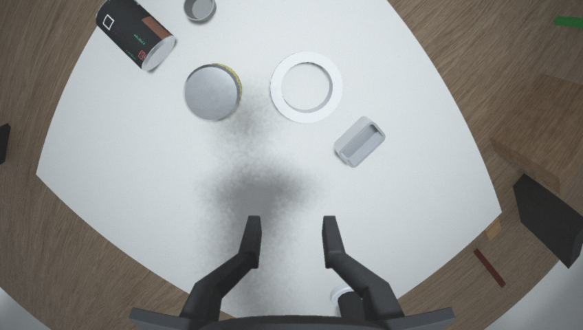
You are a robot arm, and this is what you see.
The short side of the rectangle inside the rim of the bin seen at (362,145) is 0.03 m.
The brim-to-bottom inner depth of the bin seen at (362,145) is 0.03 m.
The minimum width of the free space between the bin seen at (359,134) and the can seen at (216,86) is 0.17 m.
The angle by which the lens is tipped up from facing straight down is 25 degrees.
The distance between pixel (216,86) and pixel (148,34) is 0.12 m.
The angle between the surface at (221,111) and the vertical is 90 degrees.
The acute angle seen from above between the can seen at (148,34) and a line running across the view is 47 degrees.
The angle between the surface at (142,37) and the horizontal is 18 degrees.
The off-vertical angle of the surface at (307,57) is 90 degrees.
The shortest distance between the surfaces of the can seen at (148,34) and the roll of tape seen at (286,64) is 0.15 m.
